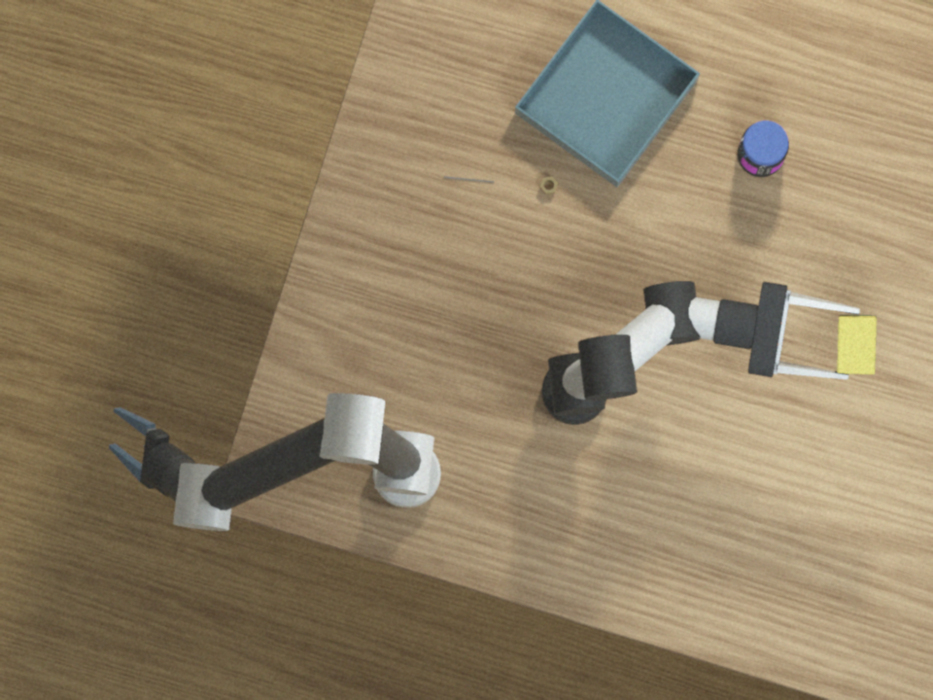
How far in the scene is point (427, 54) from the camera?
4.940 meters

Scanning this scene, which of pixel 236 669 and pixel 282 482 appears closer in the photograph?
pixel 282 482

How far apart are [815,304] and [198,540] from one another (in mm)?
1532

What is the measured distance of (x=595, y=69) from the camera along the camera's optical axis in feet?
16.183

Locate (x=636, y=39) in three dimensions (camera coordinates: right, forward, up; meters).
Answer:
(0.278, 4.940, 0.509)

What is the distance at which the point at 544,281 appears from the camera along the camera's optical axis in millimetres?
4886

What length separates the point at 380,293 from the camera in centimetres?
488.4

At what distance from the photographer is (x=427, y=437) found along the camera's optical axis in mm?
4645

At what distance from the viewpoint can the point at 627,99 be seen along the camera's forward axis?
4.925 metres

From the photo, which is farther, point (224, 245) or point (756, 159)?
point (224, 245)

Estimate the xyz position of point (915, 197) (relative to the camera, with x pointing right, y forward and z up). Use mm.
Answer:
(732, 4903, 248)

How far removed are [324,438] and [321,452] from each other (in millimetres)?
21

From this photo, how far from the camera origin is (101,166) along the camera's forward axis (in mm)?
5791

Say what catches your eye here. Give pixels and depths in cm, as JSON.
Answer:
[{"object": "sponge", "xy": [856, 344], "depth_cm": 465.7}]

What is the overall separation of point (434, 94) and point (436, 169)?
0.410 ft

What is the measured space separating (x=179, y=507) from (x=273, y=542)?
126.0 centimetres

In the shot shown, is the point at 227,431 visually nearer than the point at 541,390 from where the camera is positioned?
No

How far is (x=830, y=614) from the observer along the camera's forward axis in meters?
4.807
